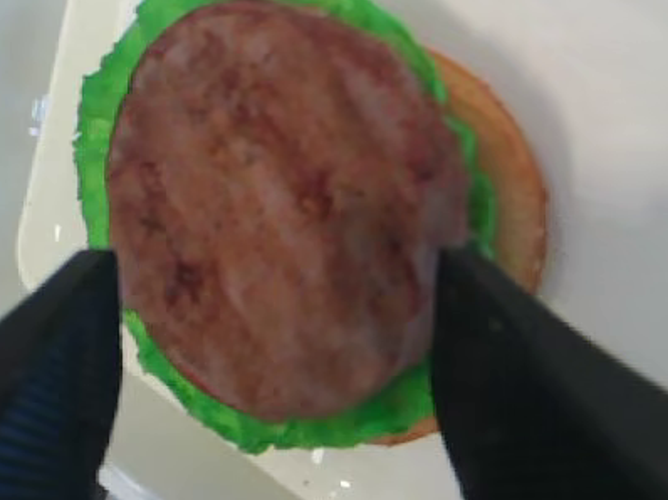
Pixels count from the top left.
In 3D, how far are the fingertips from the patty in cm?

4.1

